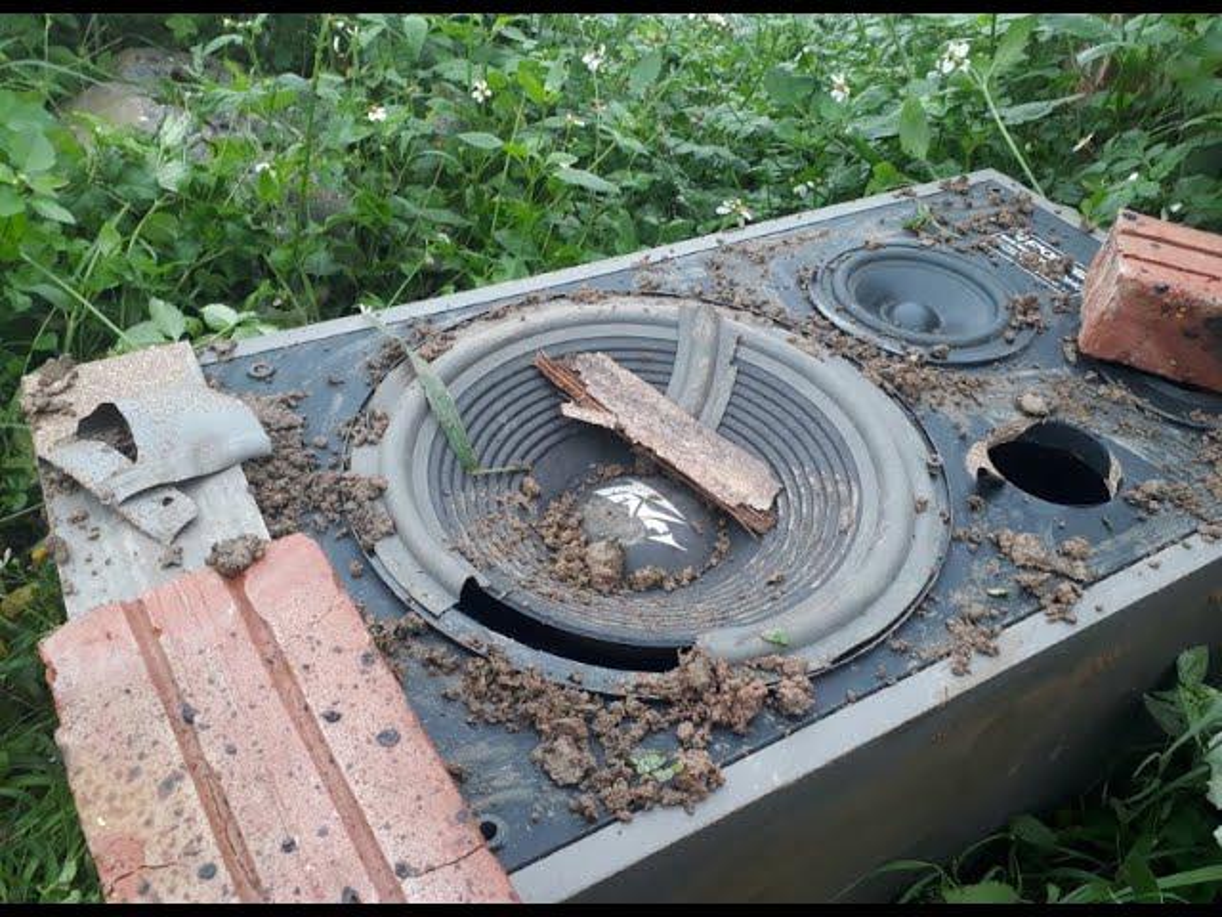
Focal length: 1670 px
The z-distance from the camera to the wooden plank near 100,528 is 68.6 centimetres.
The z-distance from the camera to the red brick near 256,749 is 57.8 centimetres.
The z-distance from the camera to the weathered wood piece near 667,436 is 79.6 centimetres.
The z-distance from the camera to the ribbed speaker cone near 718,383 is 81.8 centimetres.
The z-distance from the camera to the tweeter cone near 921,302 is 90.0 centimetres.
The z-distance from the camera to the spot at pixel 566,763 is 62.7 centimetres.
